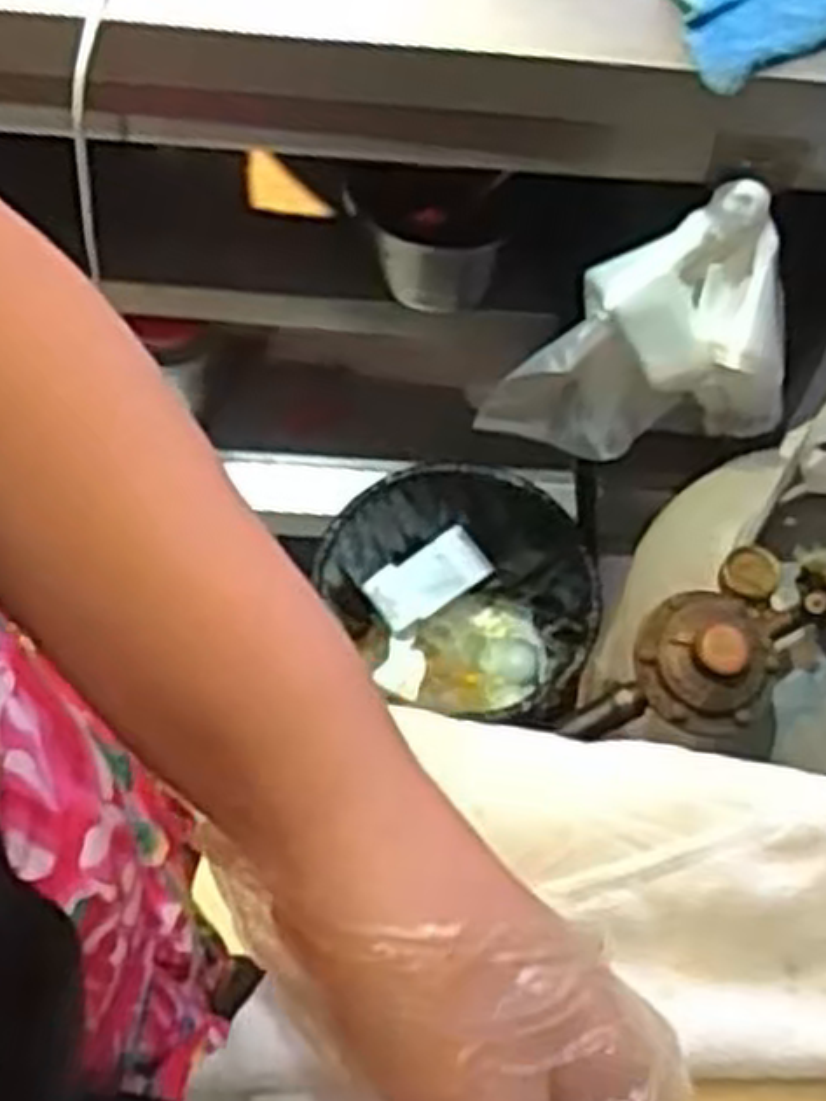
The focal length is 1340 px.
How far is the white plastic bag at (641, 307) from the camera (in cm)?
95.4
